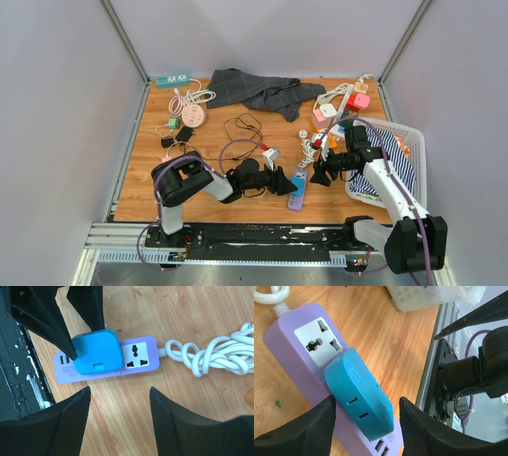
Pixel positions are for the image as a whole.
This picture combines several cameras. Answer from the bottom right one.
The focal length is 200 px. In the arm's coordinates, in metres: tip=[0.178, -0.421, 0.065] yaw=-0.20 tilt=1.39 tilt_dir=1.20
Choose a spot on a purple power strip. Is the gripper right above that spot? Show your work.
Purple power strip: at (287, 340)
Where the gripper would land: (367, 400)
Gap right in the picture ≈ -0.058 m
Gap up in the picture ≈ 0.036 m
Picture right, in the arm's axes = (cos(yaw), sin(yaw)) = (cos(-0.20), sin(-0.20)) = (0.980, -0.199)
Picture up, in the arm's axes = (-sin(yaw), cos(yaw)) = (0.199, 0.980)
Move = gap right × picture right + gap up × picture up = -0.058 × (0.980, -0.199) + 0.036 × (0.199, 0.980) = (-0.050, 0.047) m
Target = tip + move = (0.178, -0.421) + (-0.050, 0.047) = (0.128, -0.374) m
Length of the move = √((-0.050)² + 0.047²) = 0.069 m
Lined up (within 0.02 m)? 0.069 ≥ 0.02, so no
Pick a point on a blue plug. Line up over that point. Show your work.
Blue plug: at (353, 377)
Where the gripper would land: (367, 400)
Gap right in the picture ≈ -0.023 m
Gap up in the picture ≈ 0.007 m
Picture right, in the arm's axes = (cos(yaw), sin(yaw)) = (cos(-0.20), sin(-0.20)) = (0.980, -0.199)
Picture up, in the arm's axes = (-sin(yaw), cos(yaw)) = (0.199, 0.980)
Move = gap right × picture right + gap up × picture up = -0.023 × (0.980, -0.199) + 0.007 × (0.199, 0.980) = (-0.021, 0.011) m
Target = tip + move = (0.178, -0.421) + (-0.021, 0.011) = (0.157, -0.410) m
Length of the move = √((-0.021)² + 0.011²) = 0.024 m
Lined up to begin with (within 0.02 m)? 0.024 ≥ 0.02, so no
